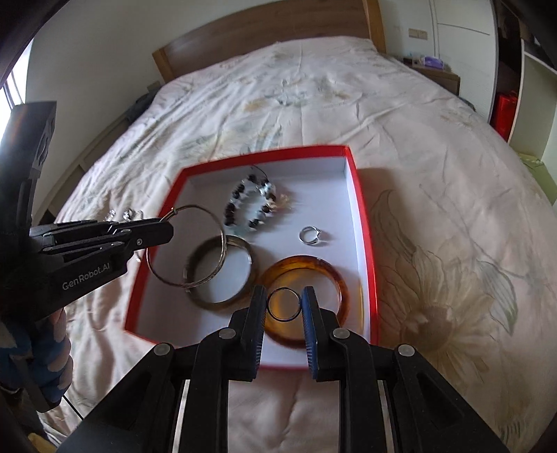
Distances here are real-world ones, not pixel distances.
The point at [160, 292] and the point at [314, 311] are 173 mm apart.
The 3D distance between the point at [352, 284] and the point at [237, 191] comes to 160 mm.
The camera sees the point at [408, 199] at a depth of 185 mm.
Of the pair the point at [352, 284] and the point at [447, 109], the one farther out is the point at [447, 109].
